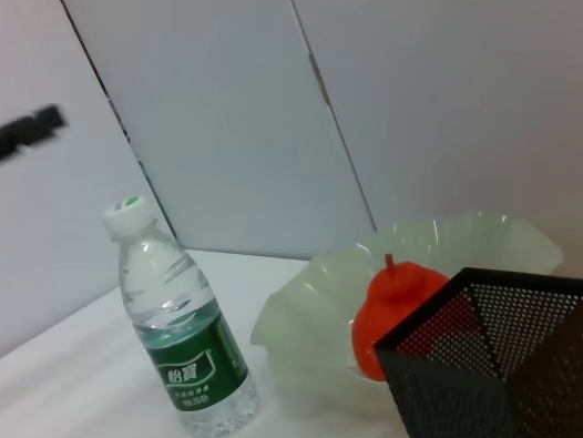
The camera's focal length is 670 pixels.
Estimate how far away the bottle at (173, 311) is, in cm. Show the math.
Physical size ≈ 18.3 cm
Edges: (122, 202), (231, 433)
Size in pixels = √((231 − 122)² + (433 − 202)²) = 255 px
Distance = focal length × physical size ÷ size in pixels = 670 × 18.3 ÷ 255 = 48.1 cm
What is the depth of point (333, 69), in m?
0.57
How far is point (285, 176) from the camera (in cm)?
69.9
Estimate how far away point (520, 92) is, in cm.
45.6
